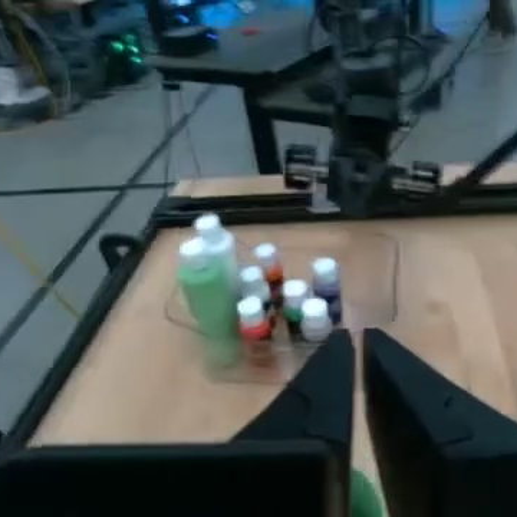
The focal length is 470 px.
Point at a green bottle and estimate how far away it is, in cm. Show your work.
Location: (206, 282)
Edges: (189, 309), (233, 293)
Size in the image = √((233 − 189)² + (309 − 293)²) = 47 px
Real size ≈ 5.0 cm
Distance from the camera = focal length × real size / size in the image = 470 × 5.0 / 47 = 50.0 cm
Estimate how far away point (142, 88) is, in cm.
438.0
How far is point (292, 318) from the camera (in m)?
0.521
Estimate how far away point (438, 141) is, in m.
2.781
